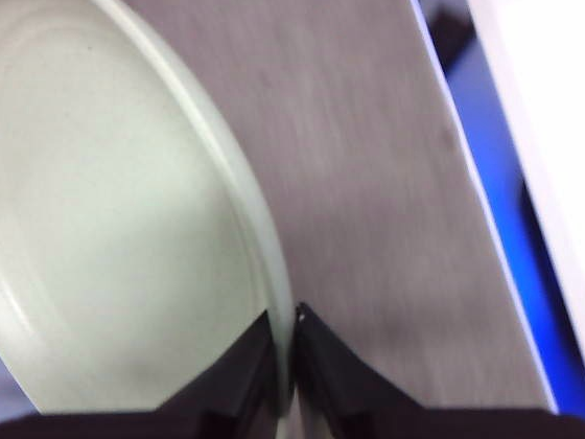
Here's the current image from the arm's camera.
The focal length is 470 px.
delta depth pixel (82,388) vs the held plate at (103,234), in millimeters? I'd say 26 mm.
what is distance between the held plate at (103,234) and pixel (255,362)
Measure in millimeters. 91 mm or so.
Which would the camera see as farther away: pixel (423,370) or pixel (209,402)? That's pixel (423,370).
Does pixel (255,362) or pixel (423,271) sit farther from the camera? Pixel (423,271) is farther.
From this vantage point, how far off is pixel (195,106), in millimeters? Pixel (195,106) sits about 96 mm away.
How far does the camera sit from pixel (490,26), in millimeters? I'd estimate 327 mm.
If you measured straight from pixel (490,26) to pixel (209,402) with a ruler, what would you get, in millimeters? Roughly 330 mm.
